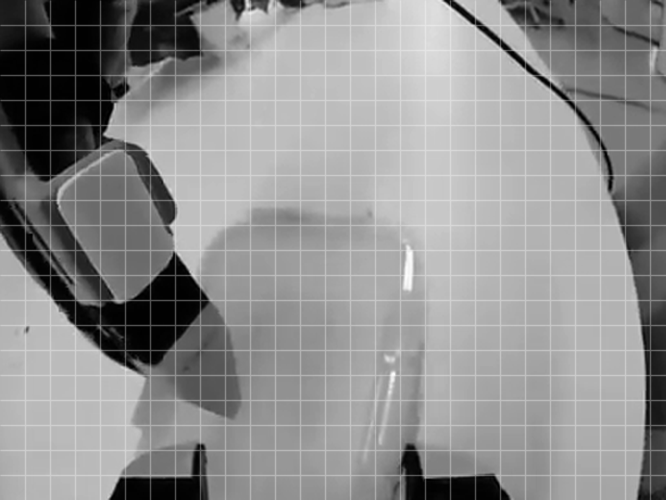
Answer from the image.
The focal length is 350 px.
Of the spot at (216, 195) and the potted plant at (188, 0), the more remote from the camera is the potted plant at (188, 0).
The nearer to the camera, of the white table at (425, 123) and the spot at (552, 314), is the spot at (552, 314).
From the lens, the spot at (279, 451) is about 6.8 inches away.
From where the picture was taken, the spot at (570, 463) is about 5.1 inches away.
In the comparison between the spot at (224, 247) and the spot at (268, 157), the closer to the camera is the spot at (224, 247).
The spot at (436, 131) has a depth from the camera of 11.5 inches.
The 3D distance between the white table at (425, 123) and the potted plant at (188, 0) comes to 18.3 inches.
